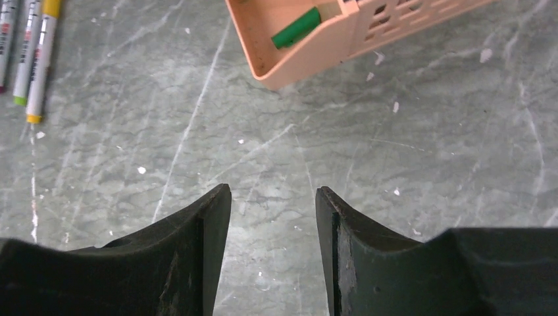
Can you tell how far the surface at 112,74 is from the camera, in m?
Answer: 0.261
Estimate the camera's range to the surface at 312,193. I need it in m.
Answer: 0.238
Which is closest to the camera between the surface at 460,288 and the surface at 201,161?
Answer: surface at 460,288
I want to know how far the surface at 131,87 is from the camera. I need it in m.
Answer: 0.258
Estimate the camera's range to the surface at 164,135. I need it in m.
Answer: 0.256
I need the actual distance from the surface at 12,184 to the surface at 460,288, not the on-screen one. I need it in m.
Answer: 0.383
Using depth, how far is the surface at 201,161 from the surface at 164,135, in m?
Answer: 0.042
